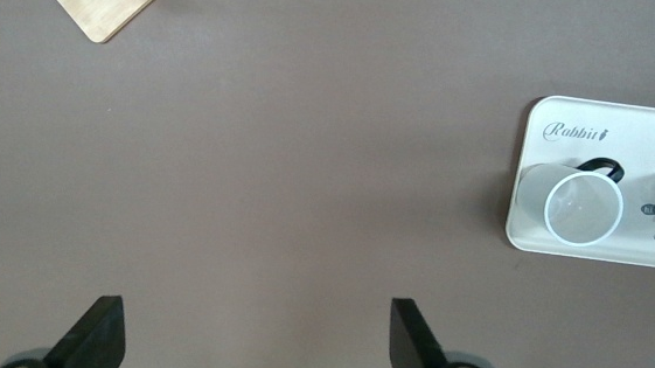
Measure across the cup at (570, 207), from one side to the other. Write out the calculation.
Real span ≈ 9.6 cm
Opposite edges: (570, 167), (570, 244)
Span in pixels = 244 − 167 = 77 px
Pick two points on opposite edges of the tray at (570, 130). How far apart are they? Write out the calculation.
Real span ≈ 22.2 cm
Opposite edges: (578, 257), (598, 102)
Span in pixels = √((598 − 578)² + (257 − 102)²) = 156 px
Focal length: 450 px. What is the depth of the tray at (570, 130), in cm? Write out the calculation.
Distance from the camera = focal length × real span / span in pixels = 450 × 22.2 / 156 = 64.0 cm
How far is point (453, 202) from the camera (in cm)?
64.2
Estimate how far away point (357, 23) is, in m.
0.61
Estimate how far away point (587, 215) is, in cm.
59.1
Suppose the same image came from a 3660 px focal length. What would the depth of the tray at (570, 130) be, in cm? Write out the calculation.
Distance from the camera = focal length × real span / span in pixels = 3660 × 22.2 / 156 = 520.8 cm
